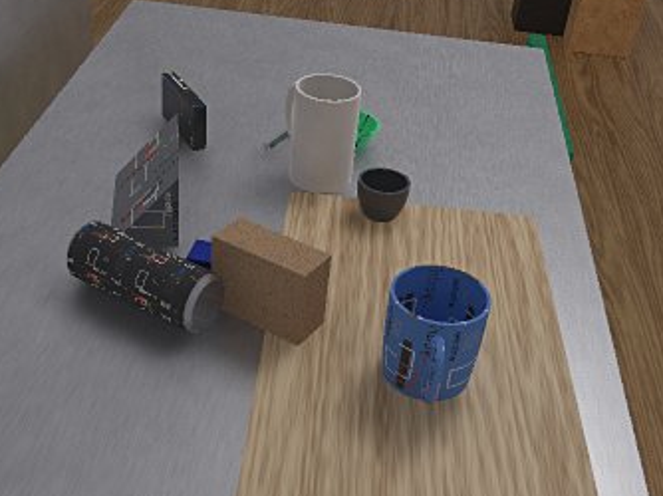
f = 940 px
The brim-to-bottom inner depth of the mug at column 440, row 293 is 76mm.
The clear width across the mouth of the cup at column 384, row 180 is 47mm.
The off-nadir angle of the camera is 57 degrees.
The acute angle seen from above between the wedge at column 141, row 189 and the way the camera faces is 11 degrees.
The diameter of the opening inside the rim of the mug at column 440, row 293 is 72mm.
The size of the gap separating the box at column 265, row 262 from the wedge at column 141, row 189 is 80mm.
